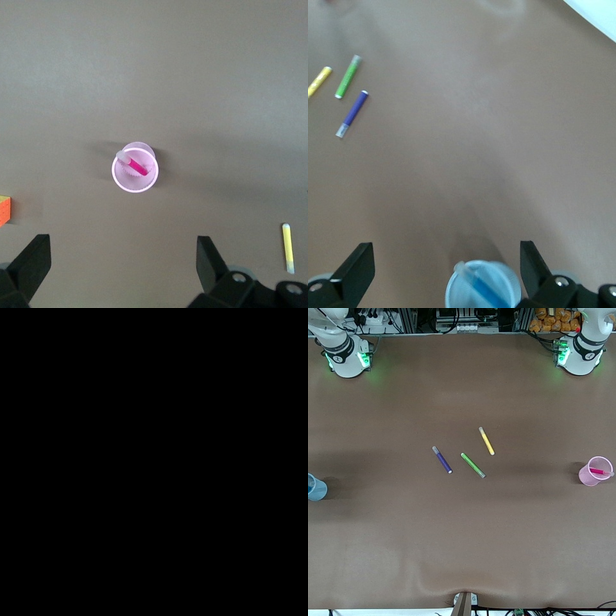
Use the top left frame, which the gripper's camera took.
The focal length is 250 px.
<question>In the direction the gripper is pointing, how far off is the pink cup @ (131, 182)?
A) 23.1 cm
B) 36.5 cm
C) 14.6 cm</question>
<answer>B) 36.5 cm</answer>
